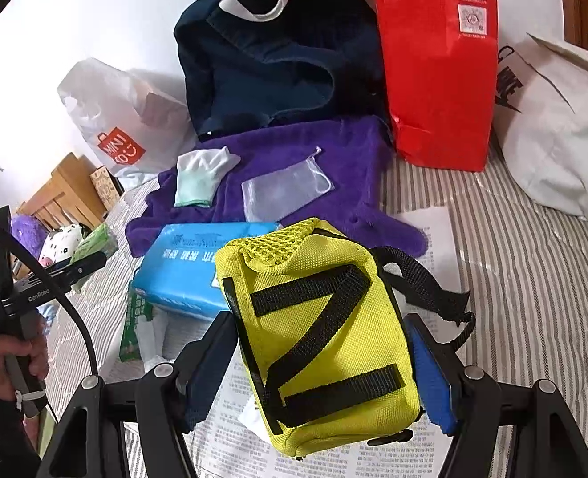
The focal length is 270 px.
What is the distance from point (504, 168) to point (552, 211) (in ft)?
0.280

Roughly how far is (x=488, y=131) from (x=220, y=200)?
350mm

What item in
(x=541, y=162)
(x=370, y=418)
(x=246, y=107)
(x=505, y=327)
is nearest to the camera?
(x=370, y=418)

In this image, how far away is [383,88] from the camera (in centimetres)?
35.2

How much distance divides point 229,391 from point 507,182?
0.365 metres

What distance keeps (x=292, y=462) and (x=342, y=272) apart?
0.496 ft

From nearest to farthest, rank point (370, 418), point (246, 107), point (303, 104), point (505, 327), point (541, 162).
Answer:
point (370, 418) → point (505, 327) → point (541, 162) → point (303, 104) → point (246, 107)

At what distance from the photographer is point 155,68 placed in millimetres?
499

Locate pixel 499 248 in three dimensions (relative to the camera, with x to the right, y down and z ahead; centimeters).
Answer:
(18.9, 0.7, 20.2)

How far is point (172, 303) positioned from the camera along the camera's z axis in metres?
0.231

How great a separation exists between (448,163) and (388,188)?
0.080 metres

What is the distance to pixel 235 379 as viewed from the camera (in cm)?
20.9

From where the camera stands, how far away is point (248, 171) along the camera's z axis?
15.78 inches

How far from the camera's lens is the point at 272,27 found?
313 mm

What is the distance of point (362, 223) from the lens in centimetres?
22.5

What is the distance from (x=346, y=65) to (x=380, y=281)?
30.9cm

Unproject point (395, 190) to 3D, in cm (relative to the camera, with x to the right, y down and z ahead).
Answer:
(11.4, -5.5, 29.0)

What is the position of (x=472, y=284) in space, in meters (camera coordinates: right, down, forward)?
(0.150, 0.038, 0.193)

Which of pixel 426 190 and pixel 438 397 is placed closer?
pixel 438 397

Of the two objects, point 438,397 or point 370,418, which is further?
point 370,418

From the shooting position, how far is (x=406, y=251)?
0.228 m

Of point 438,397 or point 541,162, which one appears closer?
point 438,397

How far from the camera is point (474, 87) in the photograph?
19.2 cm
